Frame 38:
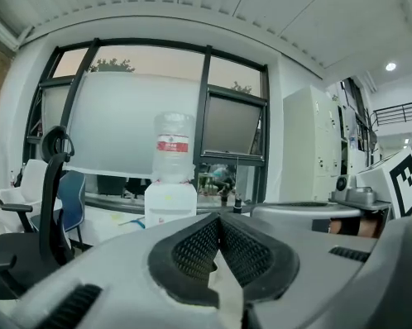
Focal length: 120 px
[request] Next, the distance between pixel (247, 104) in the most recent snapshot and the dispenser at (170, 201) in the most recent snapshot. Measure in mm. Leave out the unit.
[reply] 1552
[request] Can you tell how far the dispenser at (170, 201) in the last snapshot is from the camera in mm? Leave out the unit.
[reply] 714
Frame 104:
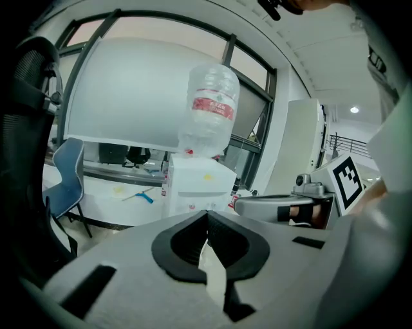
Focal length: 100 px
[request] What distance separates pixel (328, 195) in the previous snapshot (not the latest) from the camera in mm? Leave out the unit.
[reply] 948
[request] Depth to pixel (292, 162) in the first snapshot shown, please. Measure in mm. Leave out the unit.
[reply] 1142
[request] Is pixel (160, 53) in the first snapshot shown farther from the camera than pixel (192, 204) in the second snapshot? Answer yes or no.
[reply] Yes.
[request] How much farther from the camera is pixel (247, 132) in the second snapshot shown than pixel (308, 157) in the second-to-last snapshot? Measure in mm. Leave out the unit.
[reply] 393
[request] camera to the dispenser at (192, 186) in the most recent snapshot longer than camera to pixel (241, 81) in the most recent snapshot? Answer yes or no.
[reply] No.
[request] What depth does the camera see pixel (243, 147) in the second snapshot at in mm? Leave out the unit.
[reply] 1262
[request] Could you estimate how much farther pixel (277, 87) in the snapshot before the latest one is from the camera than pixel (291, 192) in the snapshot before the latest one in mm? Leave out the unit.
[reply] 219
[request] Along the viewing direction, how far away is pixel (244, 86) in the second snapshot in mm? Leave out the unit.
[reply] 1085
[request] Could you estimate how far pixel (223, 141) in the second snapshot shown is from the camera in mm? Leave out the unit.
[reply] 466
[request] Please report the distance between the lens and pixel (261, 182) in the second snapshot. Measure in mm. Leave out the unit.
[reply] 1323
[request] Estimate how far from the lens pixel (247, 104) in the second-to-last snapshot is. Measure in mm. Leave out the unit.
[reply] 1552
